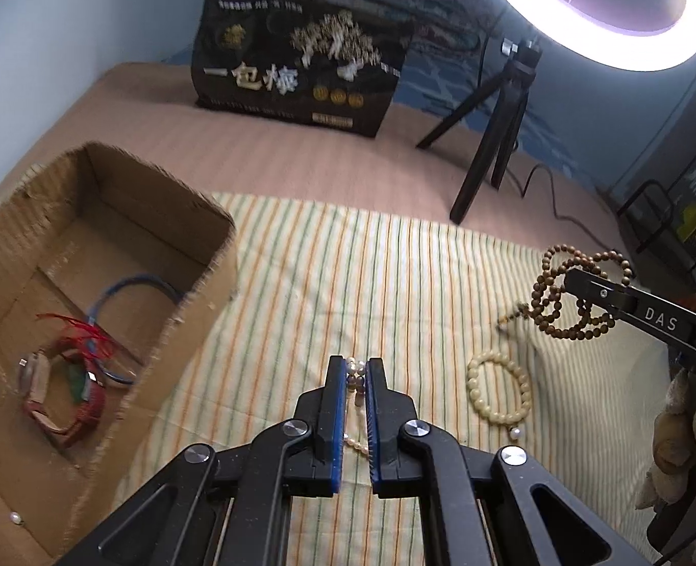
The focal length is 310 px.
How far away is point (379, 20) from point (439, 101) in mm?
334

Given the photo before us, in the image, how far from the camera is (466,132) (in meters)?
0.431

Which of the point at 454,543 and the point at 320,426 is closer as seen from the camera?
the point at 454,543

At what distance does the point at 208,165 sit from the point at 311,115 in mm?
132

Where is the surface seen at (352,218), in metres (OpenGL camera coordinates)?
(0.004, 0.053, -0.256)

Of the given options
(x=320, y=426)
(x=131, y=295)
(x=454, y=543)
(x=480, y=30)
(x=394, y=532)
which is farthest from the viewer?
(x=480, y=30)

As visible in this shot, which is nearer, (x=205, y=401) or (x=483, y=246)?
(x=205, y=401)

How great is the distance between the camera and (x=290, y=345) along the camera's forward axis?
0.187 metres

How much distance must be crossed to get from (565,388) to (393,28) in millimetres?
381

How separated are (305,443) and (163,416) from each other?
4.87 inches

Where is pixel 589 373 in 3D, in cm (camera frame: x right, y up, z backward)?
(23.6, -8.8, -23.1)

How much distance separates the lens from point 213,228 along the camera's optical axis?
15.9cm

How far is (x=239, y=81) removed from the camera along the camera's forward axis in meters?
0.280

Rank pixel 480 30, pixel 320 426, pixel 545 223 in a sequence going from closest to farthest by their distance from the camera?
pixel 320 426
pixel 545 223
pixel 480 30

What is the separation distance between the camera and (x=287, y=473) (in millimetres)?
60

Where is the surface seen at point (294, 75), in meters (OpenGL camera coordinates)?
(-0.058, 0.223, -0.281)

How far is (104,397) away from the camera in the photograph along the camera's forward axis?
0.131 metres

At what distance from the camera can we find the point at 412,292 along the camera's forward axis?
9.05 inches

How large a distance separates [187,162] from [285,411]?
0.238 metres

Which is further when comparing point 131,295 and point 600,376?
point 600,376

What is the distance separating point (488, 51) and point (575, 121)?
872 millimetres

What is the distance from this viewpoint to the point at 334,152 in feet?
1.017

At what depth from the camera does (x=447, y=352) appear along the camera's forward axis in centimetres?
21.1
